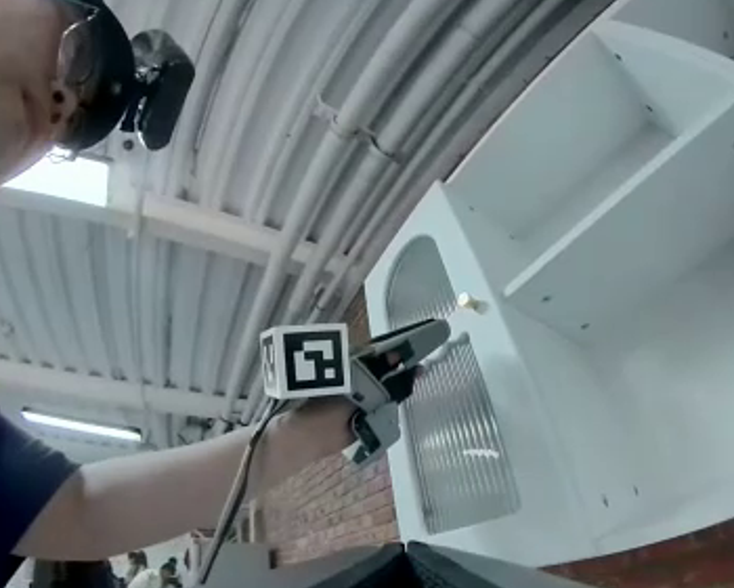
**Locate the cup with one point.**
I don't see the cup anywhere in the frame.

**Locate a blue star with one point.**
I can't answer that: there isn't a blue star in the photo.

